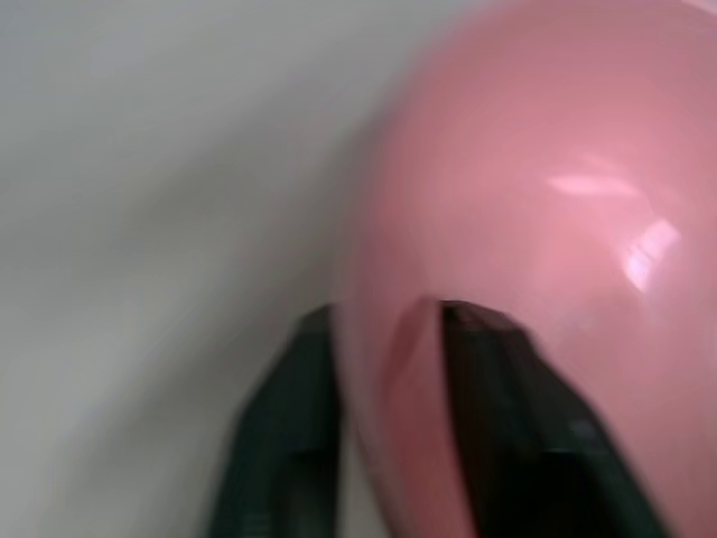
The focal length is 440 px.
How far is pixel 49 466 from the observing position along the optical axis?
0.326 ft

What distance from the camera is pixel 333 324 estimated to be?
0.08m

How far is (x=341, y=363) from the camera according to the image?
77 mm

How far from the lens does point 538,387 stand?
6.6 centimetres

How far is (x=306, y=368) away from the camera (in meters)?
0.07

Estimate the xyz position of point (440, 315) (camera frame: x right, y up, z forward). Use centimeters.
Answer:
(1.8, -1.0, 9.1)

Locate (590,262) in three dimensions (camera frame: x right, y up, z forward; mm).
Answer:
(67, 2, 124)

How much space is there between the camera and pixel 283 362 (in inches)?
2.76

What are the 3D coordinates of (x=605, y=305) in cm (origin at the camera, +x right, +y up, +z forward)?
(7.2, -1.0, 12.4)

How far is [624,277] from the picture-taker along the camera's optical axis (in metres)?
0.13

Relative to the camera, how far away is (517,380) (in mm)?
67

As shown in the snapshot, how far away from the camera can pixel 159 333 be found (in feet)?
0.38
